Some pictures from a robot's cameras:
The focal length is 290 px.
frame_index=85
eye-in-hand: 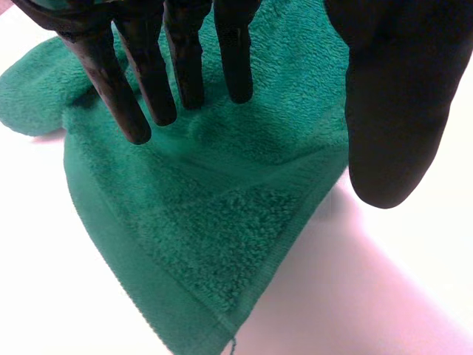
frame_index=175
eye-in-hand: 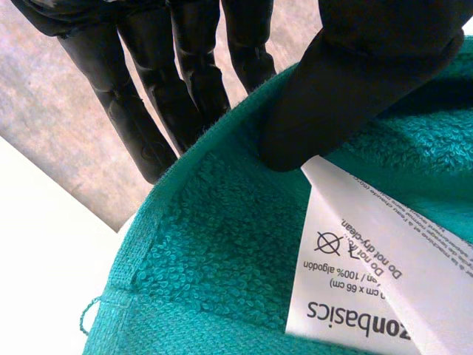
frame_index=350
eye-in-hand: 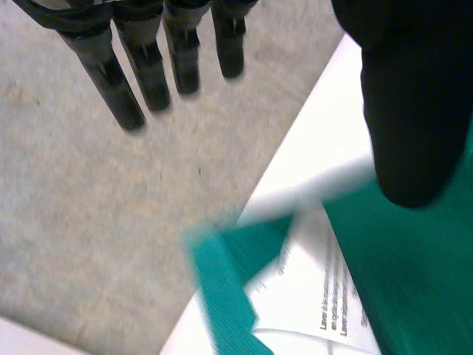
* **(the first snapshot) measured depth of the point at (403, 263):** 174 millimeters.
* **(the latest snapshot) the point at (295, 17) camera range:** 514 millimeters.
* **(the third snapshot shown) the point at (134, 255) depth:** 494 millimeters.
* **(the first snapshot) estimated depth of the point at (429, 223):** 180 millimeters.
